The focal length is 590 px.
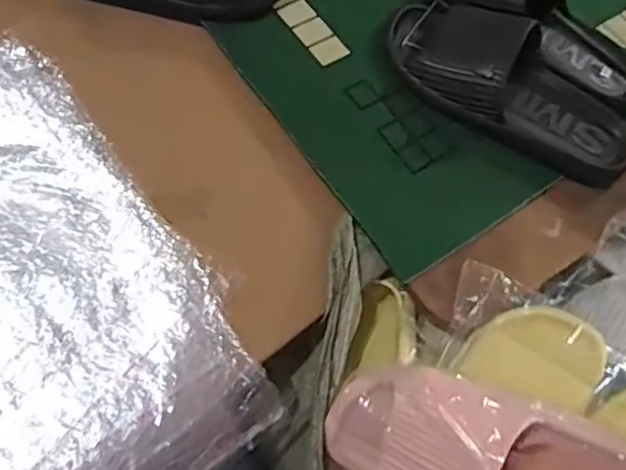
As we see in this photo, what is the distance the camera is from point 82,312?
487 mm

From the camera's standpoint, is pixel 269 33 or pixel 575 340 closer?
pixel 575 340

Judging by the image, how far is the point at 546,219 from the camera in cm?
62.3

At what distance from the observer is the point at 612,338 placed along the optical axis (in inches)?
22.62

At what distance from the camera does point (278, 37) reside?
0.664 metres

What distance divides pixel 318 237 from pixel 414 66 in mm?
233

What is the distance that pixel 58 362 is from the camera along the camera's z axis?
47.1 cm

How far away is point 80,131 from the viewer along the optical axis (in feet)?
1.775

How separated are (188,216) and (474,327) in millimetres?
320

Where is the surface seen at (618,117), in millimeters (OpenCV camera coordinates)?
(308, -123, 660)

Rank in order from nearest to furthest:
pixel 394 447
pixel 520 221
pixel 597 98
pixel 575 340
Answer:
pixel 394 447 → pixel 575 340 → pixel 520 221 → pixel 597 98

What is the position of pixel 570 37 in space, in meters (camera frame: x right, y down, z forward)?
(0.287, -0.227, 0.719)

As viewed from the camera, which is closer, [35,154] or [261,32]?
[35,154]

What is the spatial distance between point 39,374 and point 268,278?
0.704ft

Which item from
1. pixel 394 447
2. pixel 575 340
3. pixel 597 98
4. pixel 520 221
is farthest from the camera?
pixel 597 98

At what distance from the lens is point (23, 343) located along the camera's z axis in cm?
47.0

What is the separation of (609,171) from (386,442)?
36.8cm

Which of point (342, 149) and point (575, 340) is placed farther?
point (342, 149)

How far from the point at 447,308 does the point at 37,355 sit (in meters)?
0.363

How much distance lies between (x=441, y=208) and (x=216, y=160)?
26.5cm

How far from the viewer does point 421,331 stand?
0.596m

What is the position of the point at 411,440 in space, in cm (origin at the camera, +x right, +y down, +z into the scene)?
(7.0, 15.5, 47.4)

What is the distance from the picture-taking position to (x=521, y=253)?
1.996 feet
